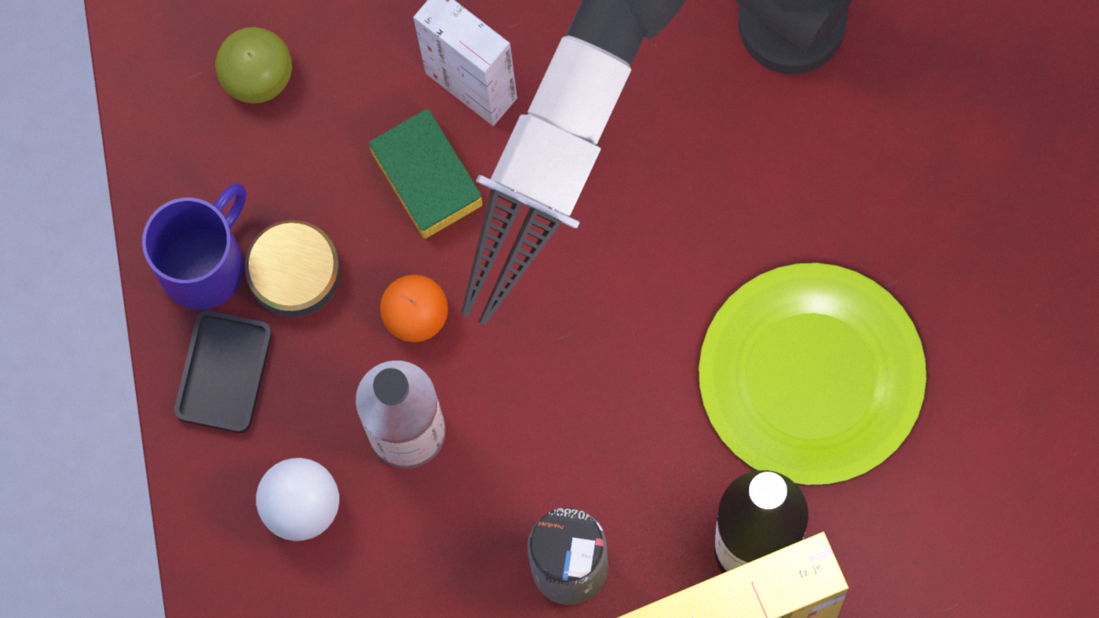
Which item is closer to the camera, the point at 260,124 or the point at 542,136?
the point at 542,136

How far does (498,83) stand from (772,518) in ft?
1.656

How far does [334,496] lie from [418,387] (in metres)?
0.159

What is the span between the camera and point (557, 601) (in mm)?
3012

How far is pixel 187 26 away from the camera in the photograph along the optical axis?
3.164m

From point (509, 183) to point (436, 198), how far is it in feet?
1.244

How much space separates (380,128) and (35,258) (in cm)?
107.6

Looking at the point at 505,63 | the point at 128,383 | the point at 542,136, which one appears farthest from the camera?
the point at 128,383

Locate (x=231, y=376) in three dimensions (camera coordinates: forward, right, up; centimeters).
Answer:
(308.4, -28.9, -6.2)

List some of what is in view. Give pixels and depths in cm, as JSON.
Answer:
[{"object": "tray", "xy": [223, 372], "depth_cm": 308.5}, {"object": "plate", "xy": [812, 373], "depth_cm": 306.8}]

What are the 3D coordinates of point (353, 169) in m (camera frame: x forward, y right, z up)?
(3.129, -0.181, 0.129)

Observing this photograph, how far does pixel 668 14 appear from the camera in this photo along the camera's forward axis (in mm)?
2751

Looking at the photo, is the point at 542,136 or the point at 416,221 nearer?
the point at 542,136

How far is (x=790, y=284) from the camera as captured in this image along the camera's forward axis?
121.22 inches

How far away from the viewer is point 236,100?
3.147m

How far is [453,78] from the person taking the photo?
308.1 cm

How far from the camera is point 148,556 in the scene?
4014 mm

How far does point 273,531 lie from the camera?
3010 millimetres
